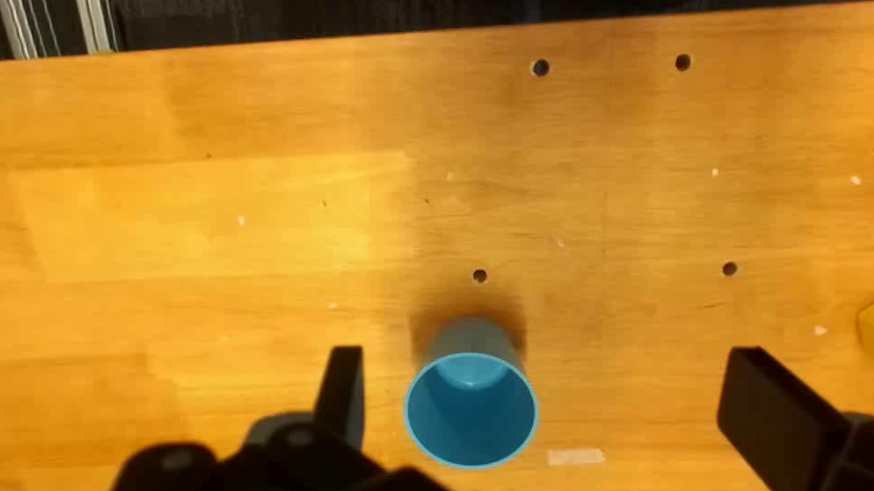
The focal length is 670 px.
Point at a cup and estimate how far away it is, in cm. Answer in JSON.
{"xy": [469, 403], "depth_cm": 47.4}
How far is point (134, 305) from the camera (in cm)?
49.0
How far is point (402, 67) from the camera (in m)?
0.412
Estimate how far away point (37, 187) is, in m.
0.463
